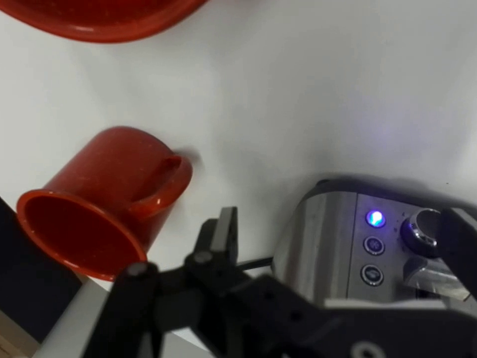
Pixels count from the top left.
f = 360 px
The true length of the red mug @ (111, 184), not its pixel size, is 11.2 centimeters.
The range from the camera to the knob @ (418, 231) is 18.8 centimeters.
Measured in 3D, the distance from the red mug @ (111, 184) to the knob @ (418, 231) is 17.9 centimeters.
